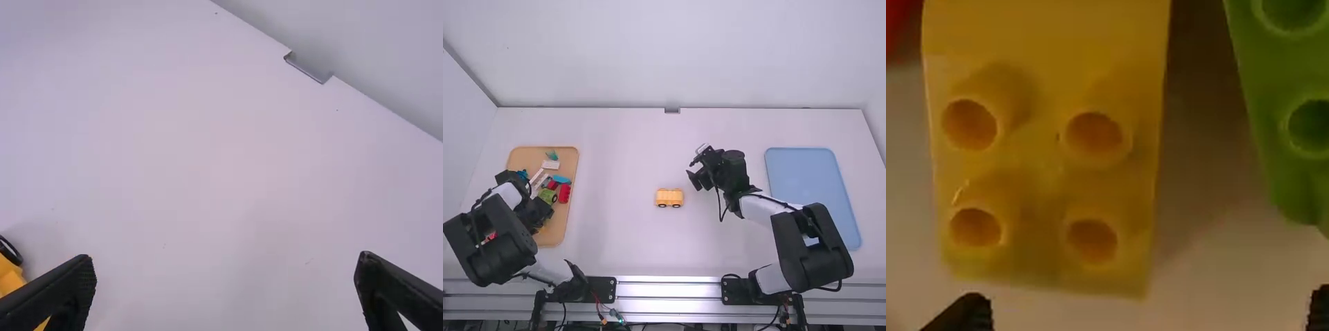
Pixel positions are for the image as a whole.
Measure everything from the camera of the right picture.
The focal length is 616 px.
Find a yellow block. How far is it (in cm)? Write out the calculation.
Pixel: (1050, 113)
Edges: (925, 93), (1162, 111)
Apparent size = sqrt((1162 - 925)**2 + (111 - 93)**2) = 238 px
Actual size ~ 3.2 cm
Distance from the camera = focal length * actual size / apparent size = 616 * 3.2 / 238 = 8.3 cm
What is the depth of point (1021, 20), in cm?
7.9
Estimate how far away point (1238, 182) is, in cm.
11.1
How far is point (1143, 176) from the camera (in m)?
0.086
